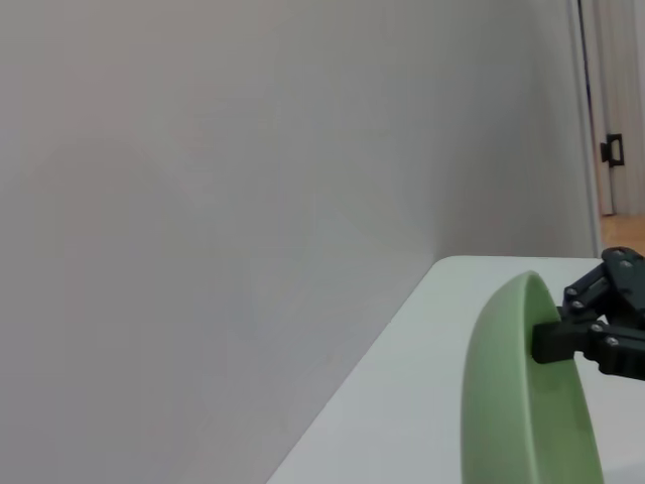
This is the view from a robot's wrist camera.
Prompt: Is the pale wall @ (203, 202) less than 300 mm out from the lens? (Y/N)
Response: N.

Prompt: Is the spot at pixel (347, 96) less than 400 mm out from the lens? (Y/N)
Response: N.

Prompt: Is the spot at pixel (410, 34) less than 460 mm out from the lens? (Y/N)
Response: N.

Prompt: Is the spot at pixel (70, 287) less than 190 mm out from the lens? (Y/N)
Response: N.

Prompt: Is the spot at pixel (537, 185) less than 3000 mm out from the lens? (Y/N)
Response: Y.

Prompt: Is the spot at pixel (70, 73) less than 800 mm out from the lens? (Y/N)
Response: Y.

